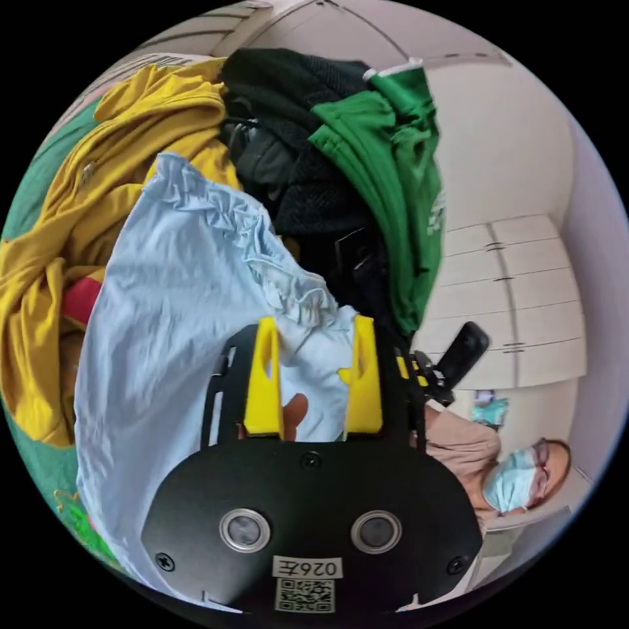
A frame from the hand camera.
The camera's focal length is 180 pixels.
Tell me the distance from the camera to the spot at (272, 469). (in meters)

0.043 meters.

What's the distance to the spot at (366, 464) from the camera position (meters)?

About 0.044 meters.

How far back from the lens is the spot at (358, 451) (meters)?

That's 0.048 meters.

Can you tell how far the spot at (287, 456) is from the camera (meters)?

Close to 0.047 meters.

